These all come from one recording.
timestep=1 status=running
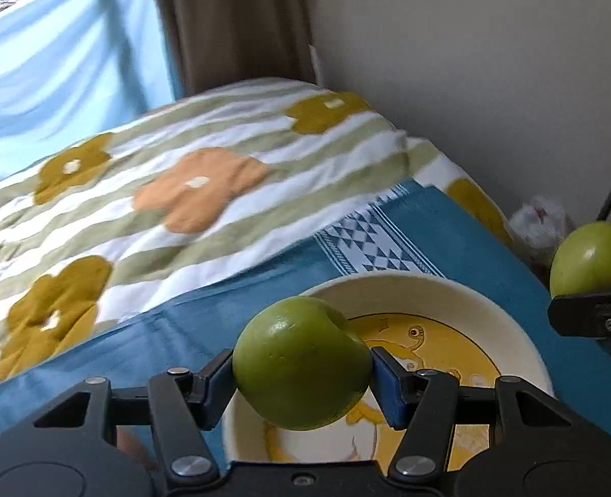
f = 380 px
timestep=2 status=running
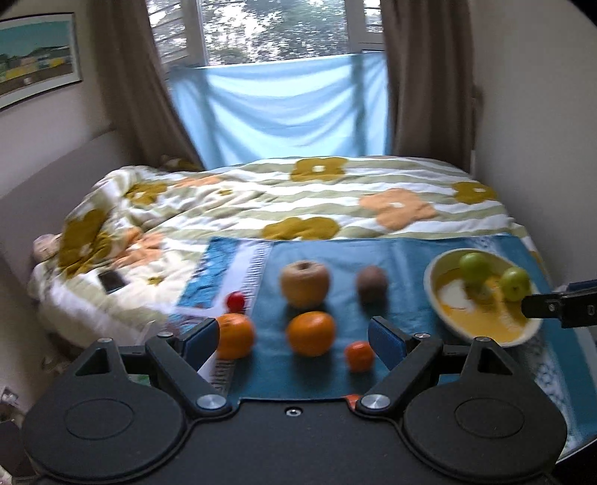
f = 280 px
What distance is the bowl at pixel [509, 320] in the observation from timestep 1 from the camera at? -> Approximately 0.221 metres
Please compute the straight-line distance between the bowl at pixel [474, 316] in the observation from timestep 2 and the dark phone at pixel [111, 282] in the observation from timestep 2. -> Approximately 0.964 metres
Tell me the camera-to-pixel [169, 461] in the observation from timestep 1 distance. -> Approximately 0.060 metres
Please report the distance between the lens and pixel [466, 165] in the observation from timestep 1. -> Approximately 0.911 metres
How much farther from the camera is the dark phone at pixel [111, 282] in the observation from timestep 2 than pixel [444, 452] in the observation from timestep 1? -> 0.711 metres
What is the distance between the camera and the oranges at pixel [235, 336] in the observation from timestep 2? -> Approximately 0.314 metres
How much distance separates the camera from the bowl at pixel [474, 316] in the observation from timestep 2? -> Approximately 0.327 metres
